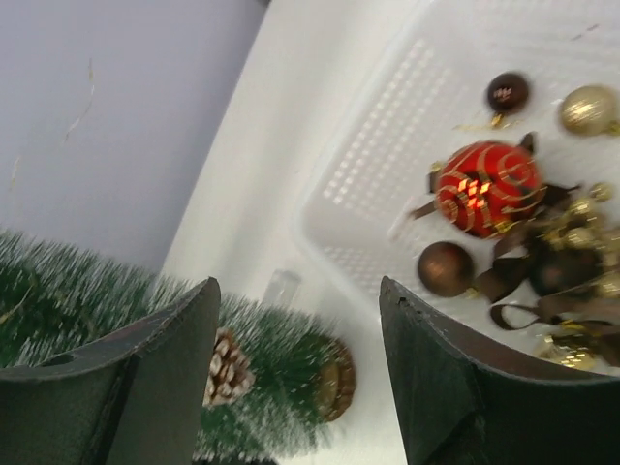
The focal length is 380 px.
Q: Does the pinecone seen at <231, 380> appear on the left or right relative to the tool tip?
A: left
Q: From fingertips to the gold bauble seen at <588, 110>, what's the distance?
A: 26.4 cm
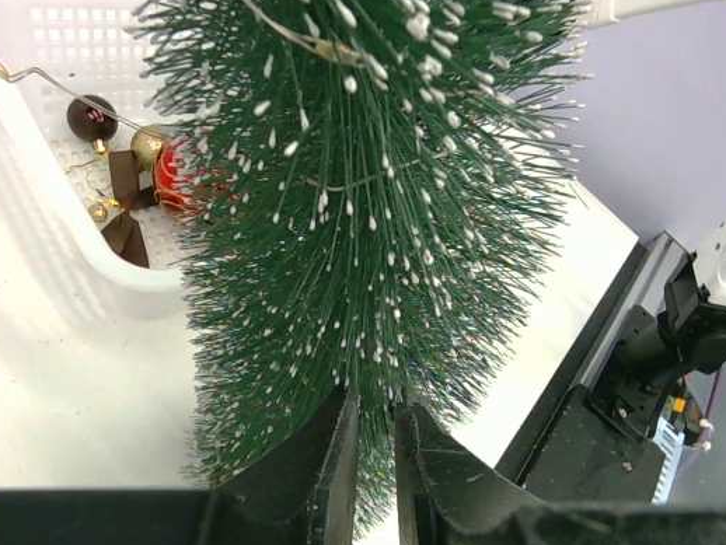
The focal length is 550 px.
Q: Does the gold ball seen at <149, 139> appear on the left or right relative to the tool tip?
A: left
Q: From fingertips to the tree seen at <373, 125>, what's the distance?
A: 7.0 cm
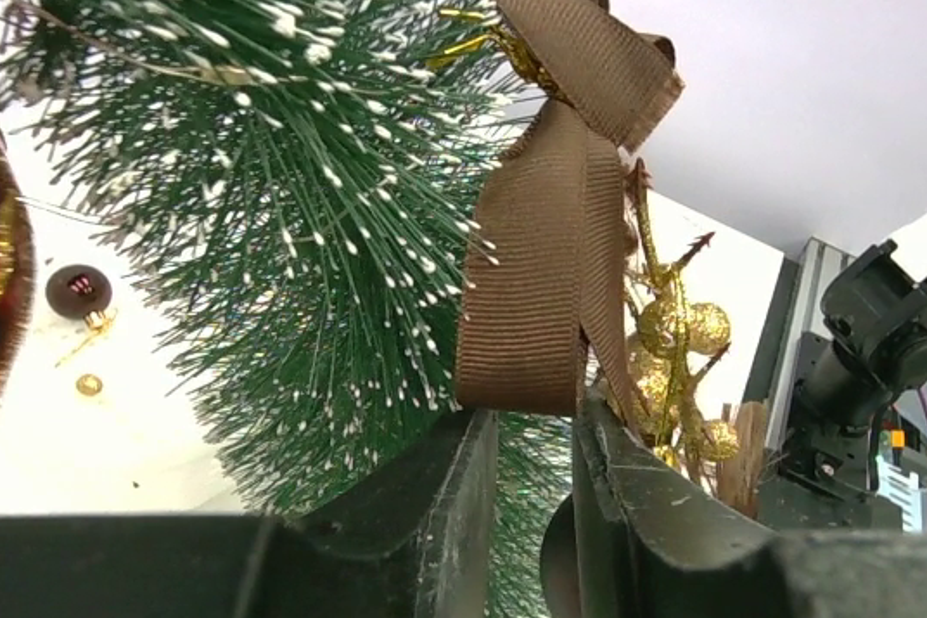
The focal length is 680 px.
Q: Does the gold glitter bauble seen at <89, 383> appear on the left or right relative to the tool tip?
A: left
Q: From fingertips to the brown ribbon bow seen at <545, 270>, what's the distance?
A: 3.7 cm
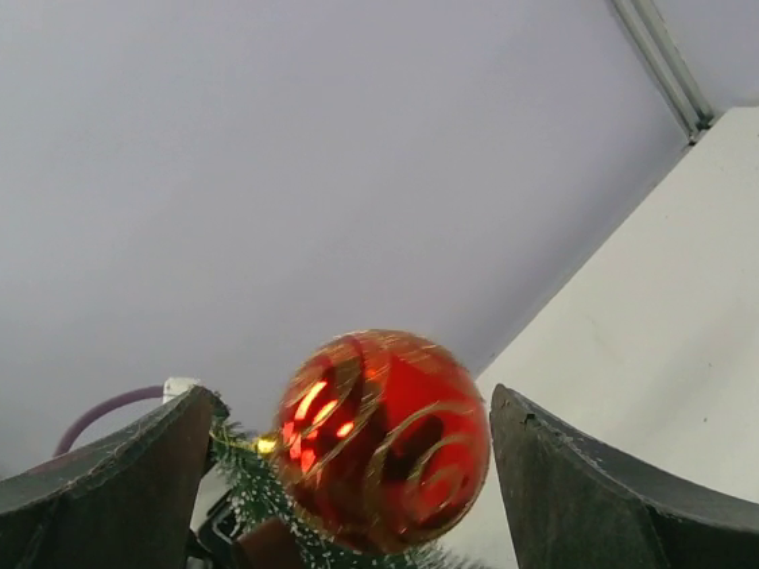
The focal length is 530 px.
Q: From fingertips to the red bauble seen at <382, 428>, what's the distance?
A: 1.2 cm
